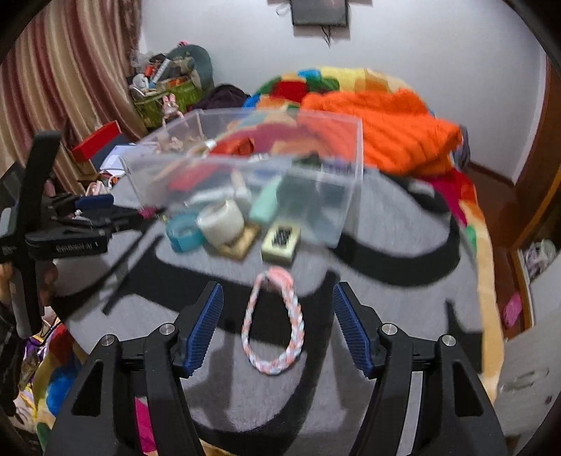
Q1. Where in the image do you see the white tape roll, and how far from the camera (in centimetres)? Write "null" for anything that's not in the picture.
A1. (221, 221), 16.8 centimeters

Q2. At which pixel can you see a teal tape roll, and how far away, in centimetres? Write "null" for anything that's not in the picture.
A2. (184, 230), 19.5 centimeters

